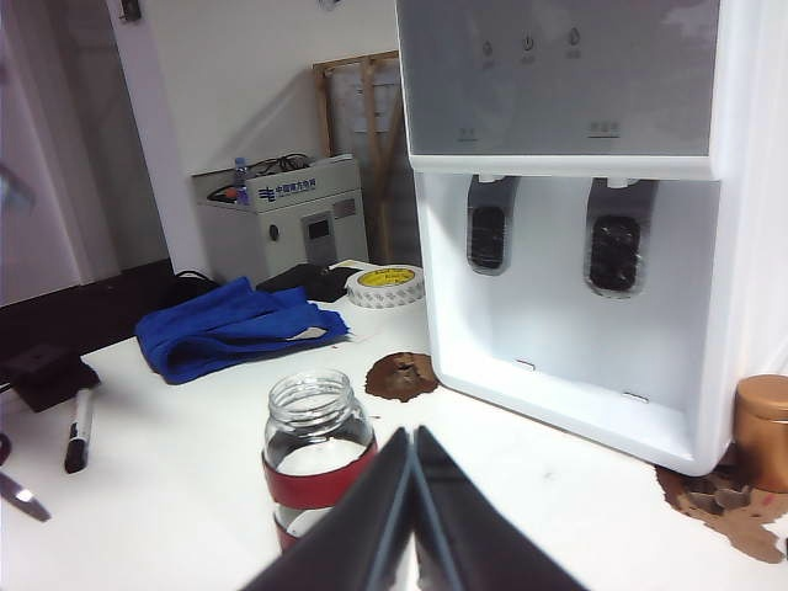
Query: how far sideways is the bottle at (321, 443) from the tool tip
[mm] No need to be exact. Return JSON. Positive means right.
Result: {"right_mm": -34}
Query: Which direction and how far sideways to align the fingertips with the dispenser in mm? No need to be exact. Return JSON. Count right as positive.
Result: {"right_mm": 128}
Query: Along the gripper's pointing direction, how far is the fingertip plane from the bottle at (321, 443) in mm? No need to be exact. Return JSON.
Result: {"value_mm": 138}
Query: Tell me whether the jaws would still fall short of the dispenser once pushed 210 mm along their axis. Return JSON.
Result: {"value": true}
